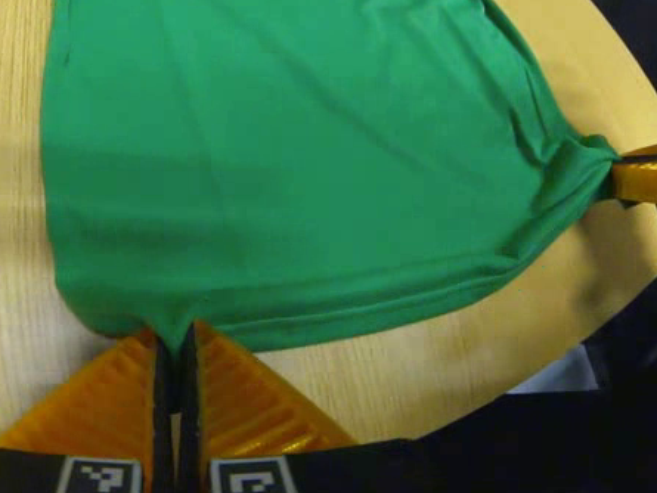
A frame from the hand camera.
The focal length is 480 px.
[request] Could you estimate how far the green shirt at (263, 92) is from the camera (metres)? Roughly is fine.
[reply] The camera sees the green shirt at (263, 92) at a depth of 0.22 m.
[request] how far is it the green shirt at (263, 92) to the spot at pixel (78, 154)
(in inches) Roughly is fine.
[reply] Going straight from the green shirt at (263, 92) to the spot at pixel (78, 154) covers 4 in.
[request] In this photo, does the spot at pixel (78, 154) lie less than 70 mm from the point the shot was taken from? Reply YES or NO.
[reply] NO
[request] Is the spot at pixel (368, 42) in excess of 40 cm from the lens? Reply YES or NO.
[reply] NO
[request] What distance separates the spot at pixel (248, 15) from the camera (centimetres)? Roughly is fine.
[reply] The distance from the camera to the spot at pixel (248, 15) is 23 cm.
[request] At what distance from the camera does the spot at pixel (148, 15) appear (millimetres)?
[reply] The range from the camera to the spot at pixel (148, 15) is 205 mm.
